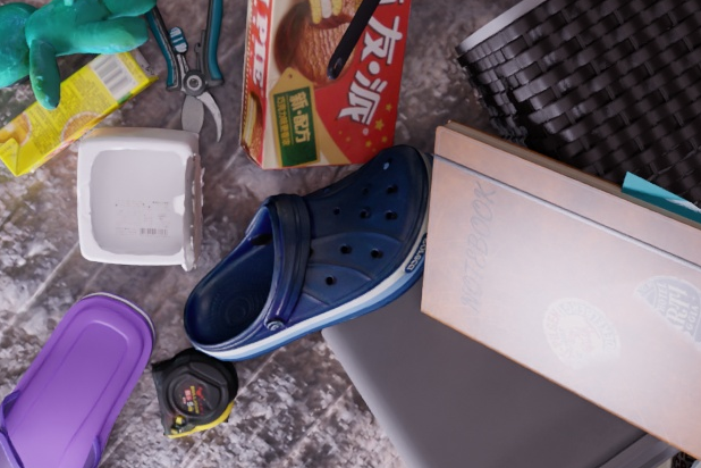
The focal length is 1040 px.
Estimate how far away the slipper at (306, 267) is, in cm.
81.3
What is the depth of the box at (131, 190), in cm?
81.6
